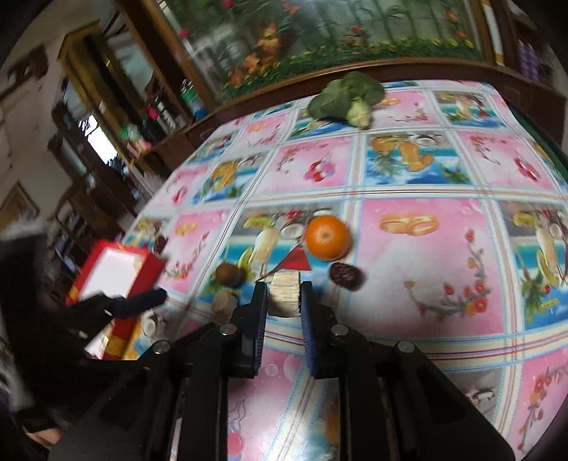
Looking at this photo, is the pale beige fruit chunk at (283, 297) or the surface at (180, 123) farther from where the picture was taken?
The surface at (180, 123)
Order the surface at (308, 167) and the dark date at (345, 273) by distance to the camera: which is closest?
The dark date at (345, 273)
Work out how far the surface at (295, 372) is from the camera's viewpoint. I need it in cm.
12.8cm
Is it more than 52cm from the camera to the surface at (197, 84)? Return a boolean.
True
Give the depth of the surface at (131, 143) relative to the camera. I need it in cm.
156.4cm
I'd like the distance from the camera to the surface at (376, 202). I need it in cm.
19.6cm
